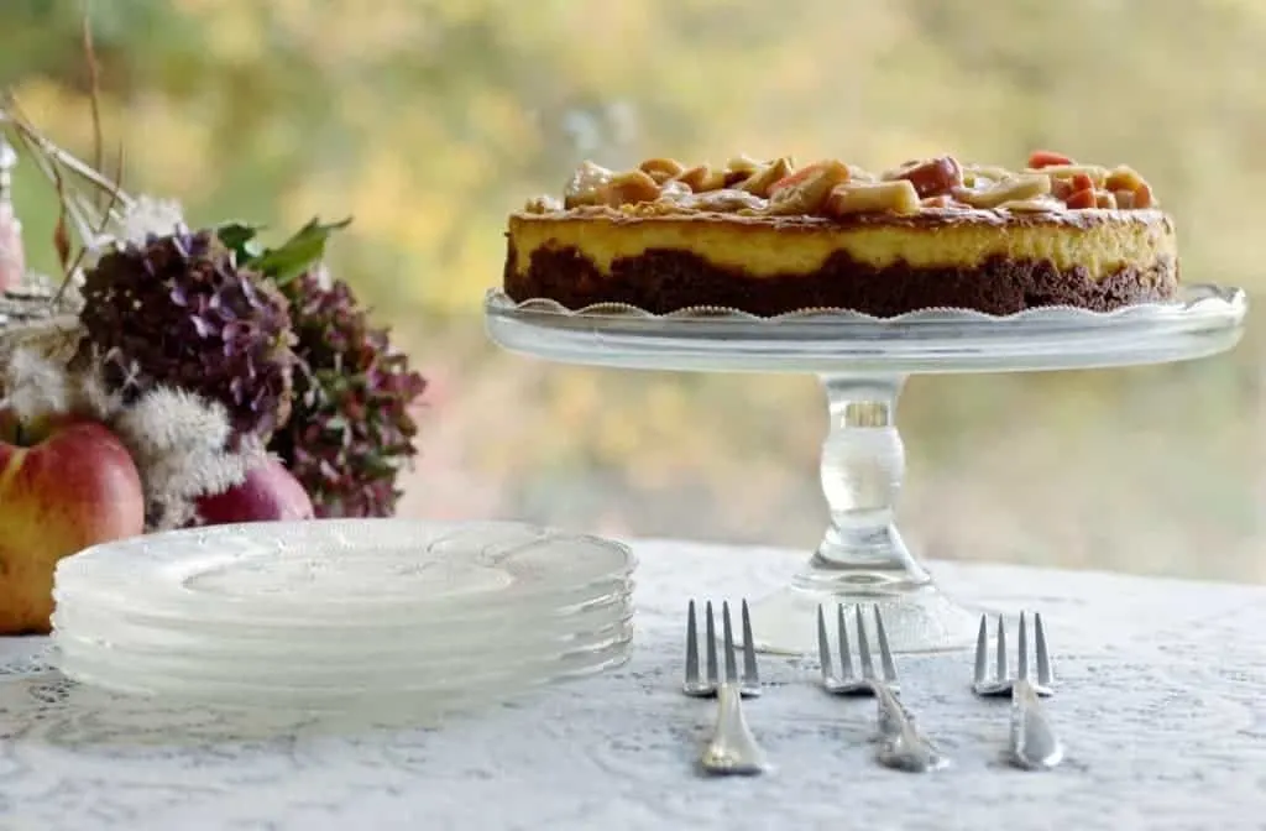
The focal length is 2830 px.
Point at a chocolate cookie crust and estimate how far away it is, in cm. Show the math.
Position in the image: (828, 282)
Edge pixels: (505, 282), (1172, 288)
Apparent size = √((1172 − 505)² + (288 − 282)²) = 667 px
True size ≈ 25.8 cm
Depth = focal length × true size ÷ apparent size = 2830 × 25.8 ÷ 667 = 109.5 cm
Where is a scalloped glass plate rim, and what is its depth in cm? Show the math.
Position in the image: (833, 315)
Edge pixels: (485, 309), (1245, 309)
Apparent size = 1245 − 485 = 760 px
True size ≈ 29.1 cm
Depth = focal length × true size ÷ apparent size = 2830 × 29.1 ÷ 760 = 108.4 cm
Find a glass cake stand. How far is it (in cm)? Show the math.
Position in the image: (872, 412)
Edge pixels: (497, 343), (1238, 335)
Apparent size = √((1238 − 497)² + (343 − 335)²) = 741 px
True size ≈ 28.6 cm
Depth = focal length × true size ÷ apparent size = 2830 × 28.6 ÷ 741 = 109.2 cm
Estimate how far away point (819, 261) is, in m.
1.081
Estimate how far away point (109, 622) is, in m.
0.978
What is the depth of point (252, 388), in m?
1.189
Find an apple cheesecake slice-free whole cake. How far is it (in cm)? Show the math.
Position in the image: (848, 238)
Edge pixels: (509, 242), (1172, 238)
Apparent size = √((1172 − 509)² + (242 − 238)²) = 663 px
True size ≈ 25.8 cm
Depth = focal length × true size ÷ apparent size = 2830 × 25.8 ÷ 663 = 110.1 cm
